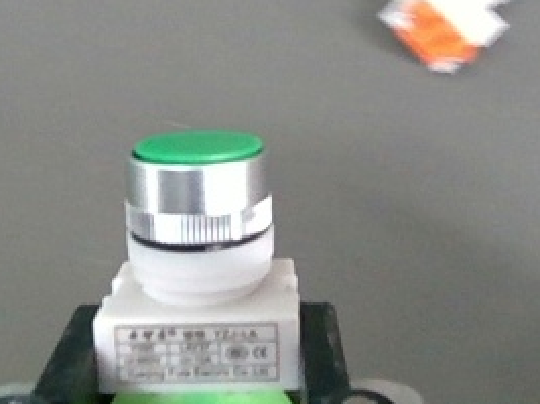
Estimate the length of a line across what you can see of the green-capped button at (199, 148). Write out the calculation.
True size ≈ 2.4 cm
Opposite edges: (137, 148), (262, 148)
Size in the image = 262 - 137 = 125 px
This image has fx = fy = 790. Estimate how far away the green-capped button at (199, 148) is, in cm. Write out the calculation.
Depth = focal length * true size / size in the image = 790 * 2.4 / 125 = 15.2 cm
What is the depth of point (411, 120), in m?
0.389
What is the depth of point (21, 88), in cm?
39.4
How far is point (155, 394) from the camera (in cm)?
14.0
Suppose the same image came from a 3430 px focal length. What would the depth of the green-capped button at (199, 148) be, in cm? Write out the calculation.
Depth = focal length * true size / size in the image = 3430 * 2.4 / 125 = 65.9 cm
